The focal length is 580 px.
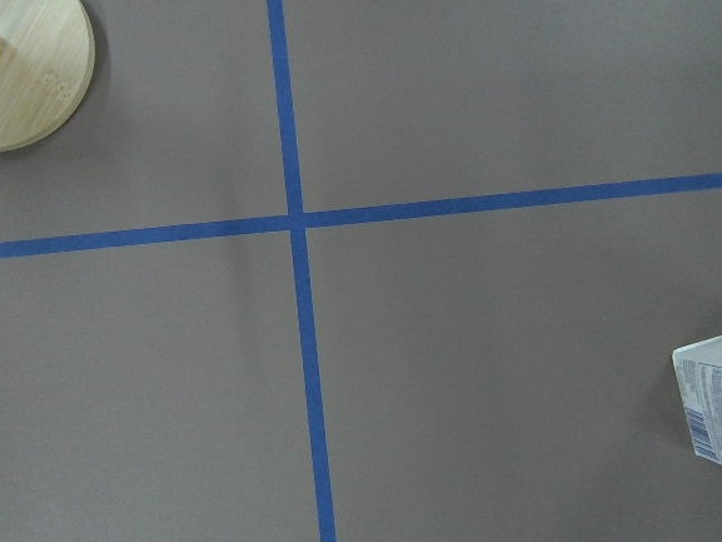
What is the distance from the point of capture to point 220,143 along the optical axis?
0.380 m

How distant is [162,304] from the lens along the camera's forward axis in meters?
0.375

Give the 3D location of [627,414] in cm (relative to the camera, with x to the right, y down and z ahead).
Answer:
(17.5, 9.4, 37.8)

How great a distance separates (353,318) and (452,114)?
0.488ft

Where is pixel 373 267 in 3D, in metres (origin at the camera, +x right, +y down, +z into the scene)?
(0.008, -0.002, 0.379)

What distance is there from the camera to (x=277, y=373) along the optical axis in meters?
0.374

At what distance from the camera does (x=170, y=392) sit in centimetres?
37.2

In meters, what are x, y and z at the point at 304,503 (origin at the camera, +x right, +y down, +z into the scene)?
(-0.036, 0.150, 0.371)

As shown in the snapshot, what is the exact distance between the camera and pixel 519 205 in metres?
0.383

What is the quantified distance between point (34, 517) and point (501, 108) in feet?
1.314

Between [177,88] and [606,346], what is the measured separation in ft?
1.071

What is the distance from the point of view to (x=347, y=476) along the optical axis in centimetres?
37.2

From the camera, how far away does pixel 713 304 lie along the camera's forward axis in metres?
0.383

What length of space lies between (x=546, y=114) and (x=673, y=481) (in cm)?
25.6

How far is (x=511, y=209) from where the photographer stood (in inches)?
15.07

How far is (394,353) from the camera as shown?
37.7 centimetres

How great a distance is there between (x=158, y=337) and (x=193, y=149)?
123mm

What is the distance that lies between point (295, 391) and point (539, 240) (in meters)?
0.187
